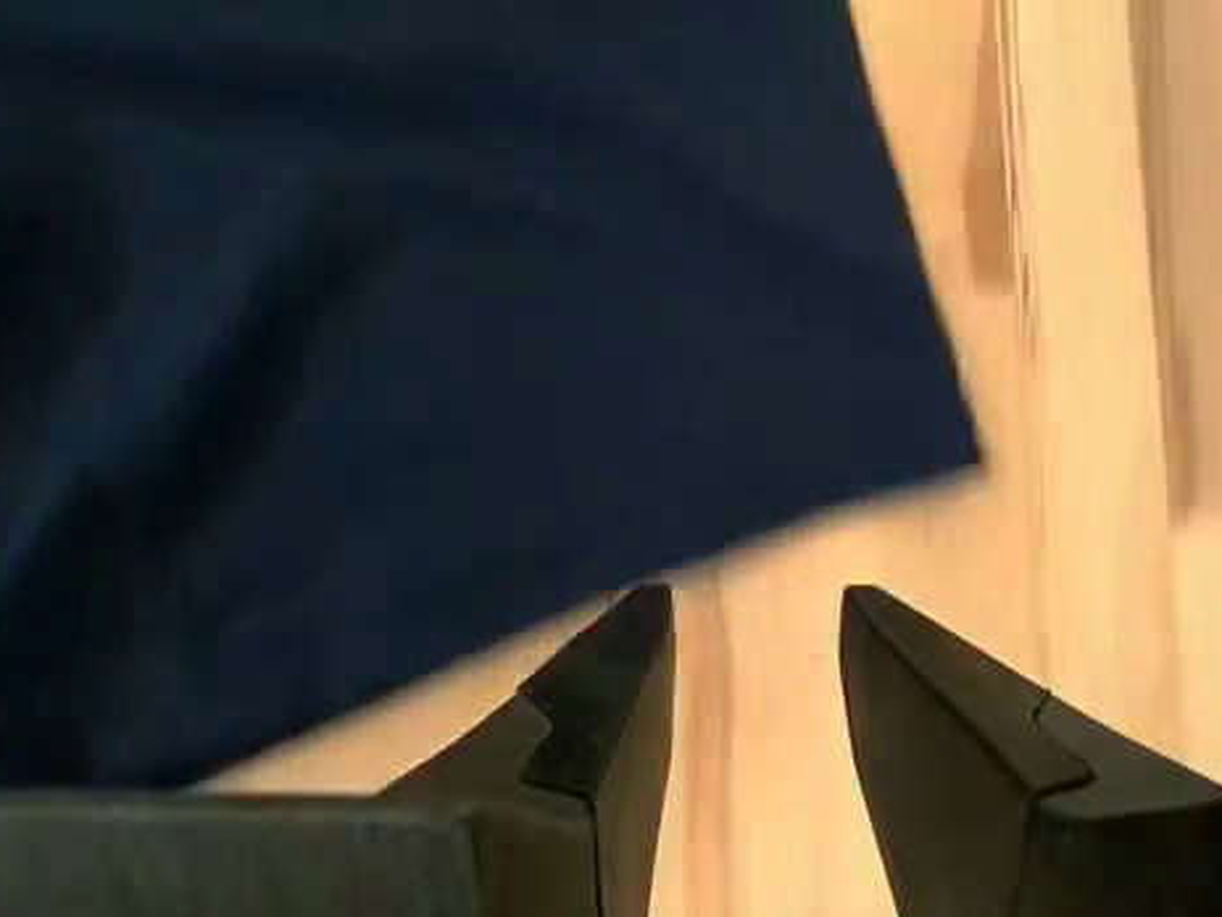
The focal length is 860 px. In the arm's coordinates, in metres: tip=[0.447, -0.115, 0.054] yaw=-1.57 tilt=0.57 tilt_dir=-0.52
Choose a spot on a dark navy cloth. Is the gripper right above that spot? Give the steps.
Dark navy cloth: at (385, 306)
Going straight down, the gripper lands at: (646, 622)
Gap right in the image ≈ -0.051 m
Gap up in the image ≈ 0.058 m
Image right, in the arm's axes = (cos(yaw), sin(yaw)) = (cos(-1.57), sin(-1.57)) = (0.001, -1.000)
Image up, in the arm's axes = (-sin(yaw), cos(yaw)) = (1.000, 0.001)
Move = gap right × image right + gap up × image up = -0.051 × (0.001, -1.000) + 0.058 × (1.000, 0.001) = (0.058, 0.051) m
Goal = tip + move = (0.447, -0.115) + (0.058, 0.051) = (0.505, -0.064) m
Distance to move = √(0.058² + 0.051²) = 0.077 m
Lined up (within 0.02 m)? 0.077 ≥ 0.02, so no
